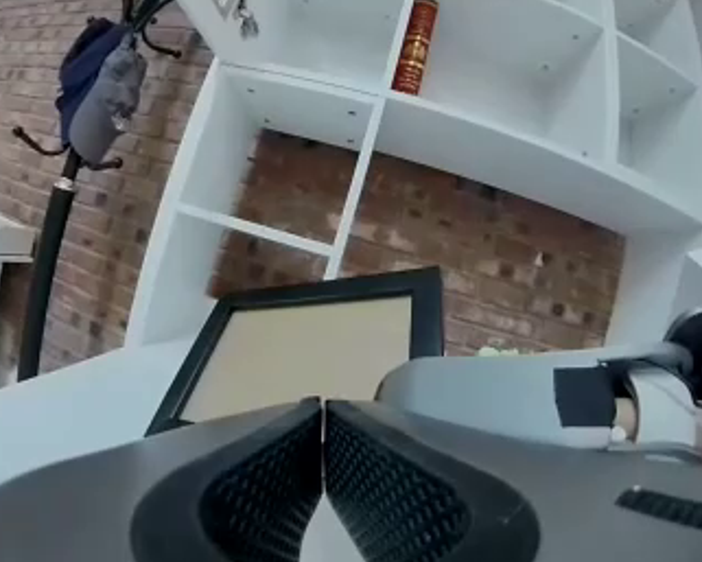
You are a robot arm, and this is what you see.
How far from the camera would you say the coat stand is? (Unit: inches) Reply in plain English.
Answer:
Roughly 21.1 in.
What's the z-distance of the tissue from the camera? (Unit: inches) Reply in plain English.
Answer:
I don't see the tissue anywhere in the frame.
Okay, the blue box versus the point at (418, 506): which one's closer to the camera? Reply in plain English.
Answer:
The camera can't see the blue box from here.
